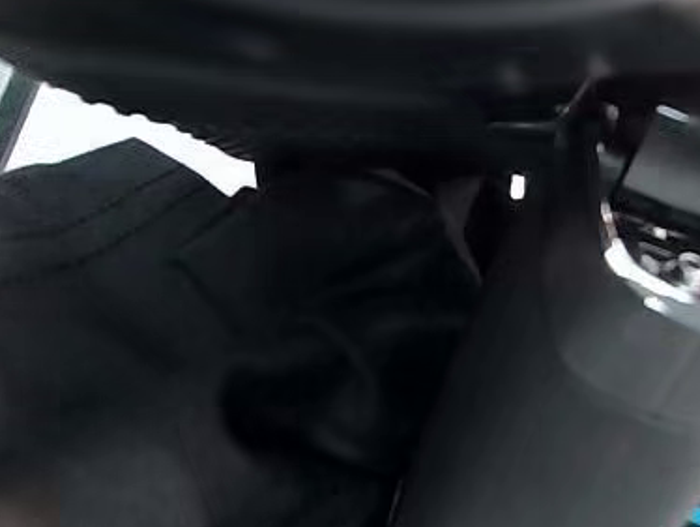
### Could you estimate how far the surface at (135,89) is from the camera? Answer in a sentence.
The image puts the surface at (135,89) at a depth of 7.0 cm.

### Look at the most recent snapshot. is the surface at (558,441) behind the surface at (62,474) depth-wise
No.

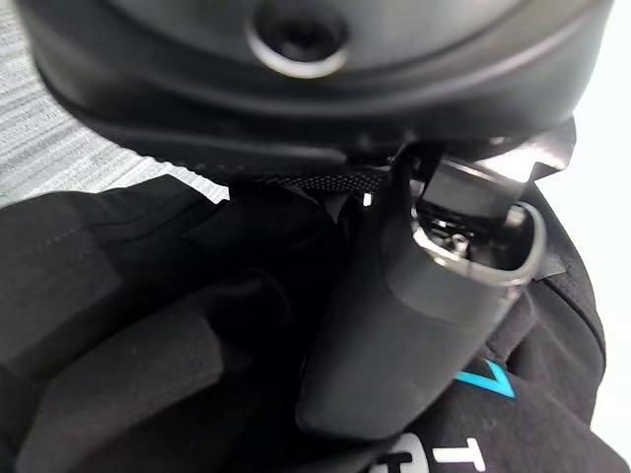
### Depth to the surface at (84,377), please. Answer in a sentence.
The camera sees the surface at (84,377) at a depth of 7.5 cm.

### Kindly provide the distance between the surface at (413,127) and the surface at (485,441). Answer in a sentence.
A straight line from the surface at (413,127) to the surface at (485,441) would be 7.4 cm long.

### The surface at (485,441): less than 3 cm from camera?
No.

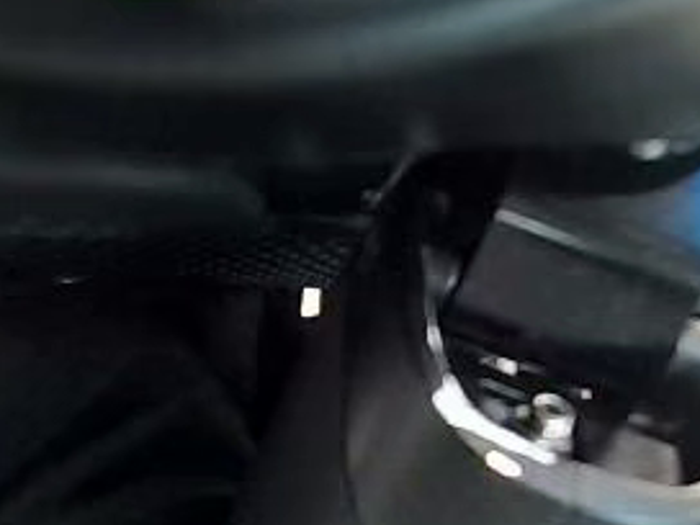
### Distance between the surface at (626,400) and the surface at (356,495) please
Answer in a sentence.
As the crow flies, the surface at (626,400) to the surface at (356,495) is 2.5 cm.

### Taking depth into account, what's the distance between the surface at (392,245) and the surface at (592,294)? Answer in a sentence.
As the crow flies, the surface at (392,245) to the surface at (592,294) is 1.6 cm.

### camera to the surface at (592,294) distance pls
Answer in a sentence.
From the lens, the surface at (592,294) is about 6.8 cm away.

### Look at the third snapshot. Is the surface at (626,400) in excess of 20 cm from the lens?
No.

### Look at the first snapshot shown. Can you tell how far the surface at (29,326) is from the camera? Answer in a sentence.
The image puts the surface at (29,326) at a depth of 9.9 cm.

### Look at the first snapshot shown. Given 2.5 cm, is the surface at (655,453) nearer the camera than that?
No.

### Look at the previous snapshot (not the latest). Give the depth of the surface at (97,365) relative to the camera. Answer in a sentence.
Looking through the camera, the surface at (97,365) is about 7.6 cm away.

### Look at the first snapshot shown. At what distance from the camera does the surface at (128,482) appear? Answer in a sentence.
Along the camera's viewing axis, the surface at (128,482) is 8.7 cm out.

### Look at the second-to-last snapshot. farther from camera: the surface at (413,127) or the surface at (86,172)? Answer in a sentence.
Comparing how far the surface at (413,127) and the surface at (86,172) are from the camera, the farther is the surface at (86,172).

